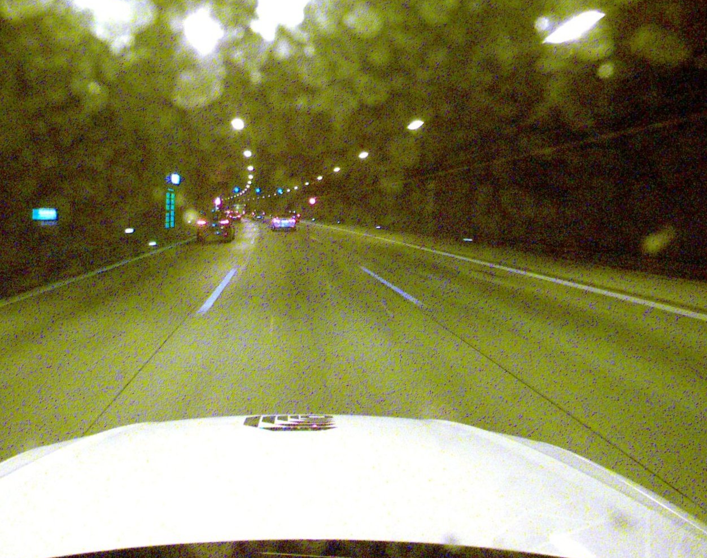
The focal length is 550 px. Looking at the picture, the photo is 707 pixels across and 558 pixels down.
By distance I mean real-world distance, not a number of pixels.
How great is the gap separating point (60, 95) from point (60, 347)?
1101cm

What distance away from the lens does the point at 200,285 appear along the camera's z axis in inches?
444

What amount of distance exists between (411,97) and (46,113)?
416 inches

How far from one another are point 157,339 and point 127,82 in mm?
10698

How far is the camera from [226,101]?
1708cm

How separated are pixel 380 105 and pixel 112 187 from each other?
10657mm

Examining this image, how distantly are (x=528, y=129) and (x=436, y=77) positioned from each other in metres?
8.84

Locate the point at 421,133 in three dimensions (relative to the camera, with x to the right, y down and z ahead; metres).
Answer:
(2.84, -6.32, 24.08)

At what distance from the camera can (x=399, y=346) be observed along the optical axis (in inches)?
254

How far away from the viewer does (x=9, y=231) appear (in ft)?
39.6

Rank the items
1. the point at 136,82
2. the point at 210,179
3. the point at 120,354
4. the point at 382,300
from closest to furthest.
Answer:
the point at 120,354 → the point at 382,300 → the point at 136,82 → the point at 210,179

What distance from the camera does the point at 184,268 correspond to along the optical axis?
1489 centimetres

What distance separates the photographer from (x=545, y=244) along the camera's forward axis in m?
20.9

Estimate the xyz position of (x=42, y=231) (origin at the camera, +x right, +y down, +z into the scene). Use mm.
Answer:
(-8441, -1222, 13777)

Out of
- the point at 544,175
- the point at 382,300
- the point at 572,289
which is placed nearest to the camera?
the point at 382,300

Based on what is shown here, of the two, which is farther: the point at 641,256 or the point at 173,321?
the point at 641,256

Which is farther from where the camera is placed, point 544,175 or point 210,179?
point 210,179

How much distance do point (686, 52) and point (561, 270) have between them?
540cm

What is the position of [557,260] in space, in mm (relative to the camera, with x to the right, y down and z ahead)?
(5896, -635, 17322)

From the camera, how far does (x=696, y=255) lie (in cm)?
1390

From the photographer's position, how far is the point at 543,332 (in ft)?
23.6

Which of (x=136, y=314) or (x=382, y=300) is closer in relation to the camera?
(x=136, y=314)

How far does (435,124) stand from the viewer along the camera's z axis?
2073cm
